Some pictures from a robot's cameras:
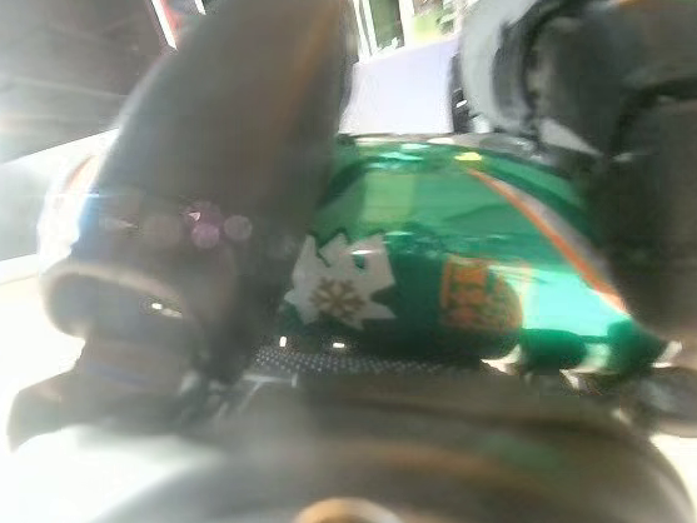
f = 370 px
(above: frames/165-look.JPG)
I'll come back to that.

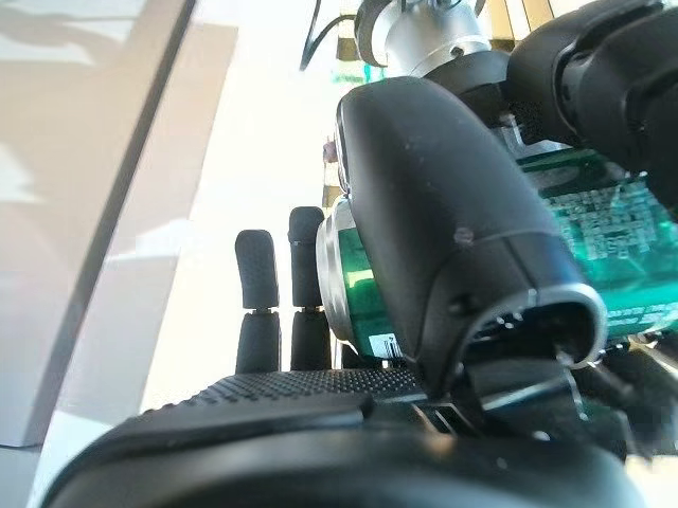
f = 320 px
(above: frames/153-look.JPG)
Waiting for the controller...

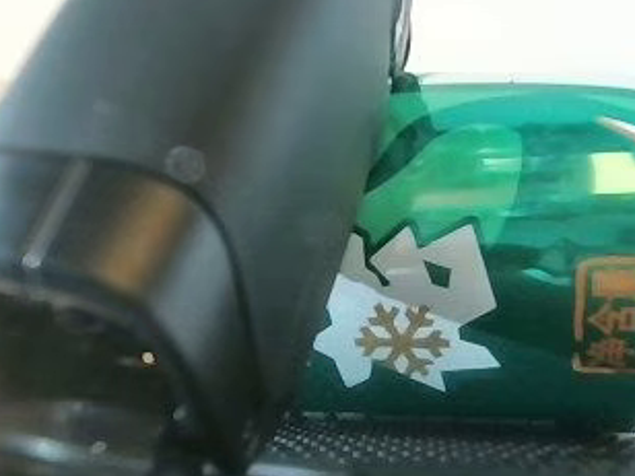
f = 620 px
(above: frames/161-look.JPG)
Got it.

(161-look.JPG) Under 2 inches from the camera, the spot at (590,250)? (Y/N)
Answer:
N
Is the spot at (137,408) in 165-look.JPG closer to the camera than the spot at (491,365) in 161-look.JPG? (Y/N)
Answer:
Y
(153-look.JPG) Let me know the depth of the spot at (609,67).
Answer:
Approx. 2.9 inches
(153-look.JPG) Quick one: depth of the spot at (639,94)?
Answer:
Approx. 2.7 inches
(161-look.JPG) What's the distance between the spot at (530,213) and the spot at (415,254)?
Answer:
Approx. 0.6 inches
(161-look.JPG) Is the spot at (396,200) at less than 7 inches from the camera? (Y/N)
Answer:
Y
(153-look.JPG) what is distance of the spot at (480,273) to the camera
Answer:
Approx. 2.0 inches
